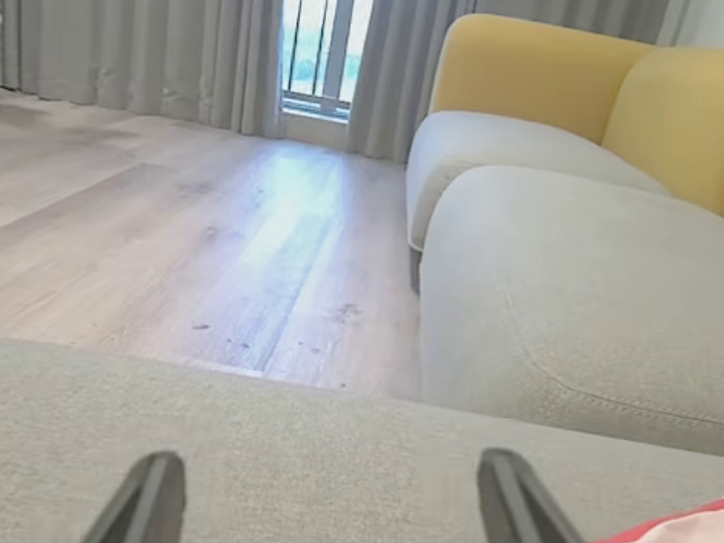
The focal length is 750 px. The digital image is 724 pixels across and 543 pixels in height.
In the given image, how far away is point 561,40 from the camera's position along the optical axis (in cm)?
274.9

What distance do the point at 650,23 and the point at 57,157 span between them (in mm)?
2551

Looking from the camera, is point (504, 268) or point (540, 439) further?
point (504, 268)

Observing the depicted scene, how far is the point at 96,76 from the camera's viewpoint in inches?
145.61

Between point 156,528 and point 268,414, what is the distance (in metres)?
0.30

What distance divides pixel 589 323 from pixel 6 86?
3.67 m

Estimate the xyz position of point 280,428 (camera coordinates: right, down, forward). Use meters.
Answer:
(-0.040, 0.077, 0.365)

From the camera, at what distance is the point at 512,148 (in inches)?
73.93

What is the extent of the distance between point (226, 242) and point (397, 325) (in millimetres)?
584

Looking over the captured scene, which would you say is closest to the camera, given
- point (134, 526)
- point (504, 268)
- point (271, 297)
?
point (134, 526)

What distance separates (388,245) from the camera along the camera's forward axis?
2243mm

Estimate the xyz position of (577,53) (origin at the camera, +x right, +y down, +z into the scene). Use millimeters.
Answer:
(717, -715, 2719)

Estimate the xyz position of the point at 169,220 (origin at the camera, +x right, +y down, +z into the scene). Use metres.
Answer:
(-0.515, -0.133, 2.058)

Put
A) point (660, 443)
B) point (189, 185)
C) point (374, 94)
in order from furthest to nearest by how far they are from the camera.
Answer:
point (374, 94)
point (189, 185)
point (660, 443)

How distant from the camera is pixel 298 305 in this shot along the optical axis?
5.333 ft

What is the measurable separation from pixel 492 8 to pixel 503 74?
90.5 cm

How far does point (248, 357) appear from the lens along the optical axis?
4.342 ft

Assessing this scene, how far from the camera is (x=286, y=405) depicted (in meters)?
0.40

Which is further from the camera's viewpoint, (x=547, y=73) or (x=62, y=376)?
(x=547, y=73)

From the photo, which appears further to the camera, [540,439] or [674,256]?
[674,256]

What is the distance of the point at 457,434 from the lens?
40.0 cm

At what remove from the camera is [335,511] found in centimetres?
29.7

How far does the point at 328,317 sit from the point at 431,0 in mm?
2374
